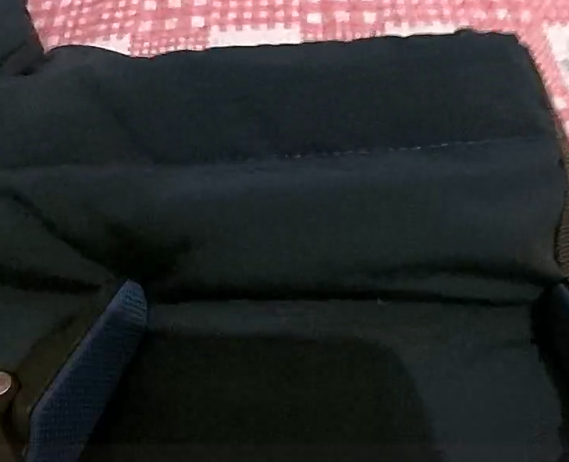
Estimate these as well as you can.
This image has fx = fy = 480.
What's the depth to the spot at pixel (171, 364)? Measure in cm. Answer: 12.4 cm
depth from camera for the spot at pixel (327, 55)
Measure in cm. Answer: 14.8 cm
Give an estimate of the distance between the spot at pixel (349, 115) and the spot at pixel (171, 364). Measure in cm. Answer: 9.0 cm
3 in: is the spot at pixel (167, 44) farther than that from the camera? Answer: Yep
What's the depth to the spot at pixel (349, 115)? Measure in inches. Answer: 5.6 in
